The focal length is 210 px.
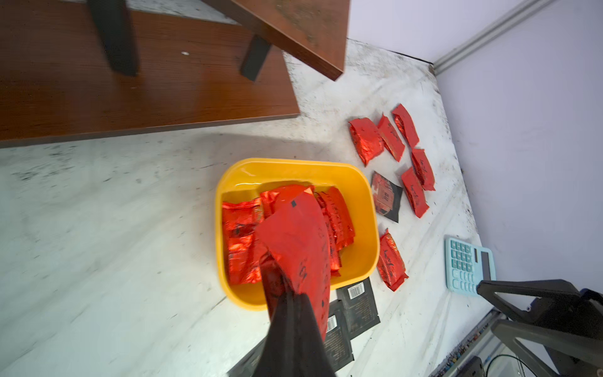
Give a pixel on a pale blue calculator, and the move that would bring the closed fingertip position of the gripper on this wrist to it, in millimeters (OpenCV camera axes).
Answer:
[466, 264], offset (431, 135, 439)

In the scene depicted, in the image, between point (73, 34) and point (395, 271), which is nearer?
point (73, 34)

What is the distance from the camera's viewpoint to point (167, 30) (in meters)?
0.287

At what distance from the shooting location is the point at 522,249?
57.7cm

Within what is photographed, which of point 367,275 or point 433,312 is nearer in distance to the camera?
point 367,275

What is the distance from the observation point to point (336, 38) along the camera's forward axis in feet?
0.738

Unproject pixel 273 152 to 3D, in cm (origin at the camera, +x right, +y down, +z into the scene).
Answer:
(-3.7, -5.1, 34.9)

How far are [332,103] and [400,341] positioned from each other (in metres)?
0.460

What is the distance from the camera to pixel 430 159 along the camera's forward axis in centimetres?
58.3

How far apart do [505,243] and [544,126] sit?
30.3cm

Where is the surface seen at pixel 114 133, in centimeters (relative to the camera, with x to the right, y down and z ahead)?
(-21.2, -5.7, 24.6)

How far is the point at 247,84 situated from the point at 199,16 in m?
0.122

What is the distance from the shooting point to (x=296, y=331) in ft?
0.239

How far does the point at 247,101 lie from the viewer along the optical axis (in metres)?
0.326

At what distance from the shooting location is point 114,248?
232 mm

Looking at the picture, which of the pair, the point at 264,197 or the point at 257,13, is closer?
the point at 257,13

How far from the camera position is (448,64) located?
667 millimetres

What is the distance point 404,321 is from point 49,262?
538 millimetres
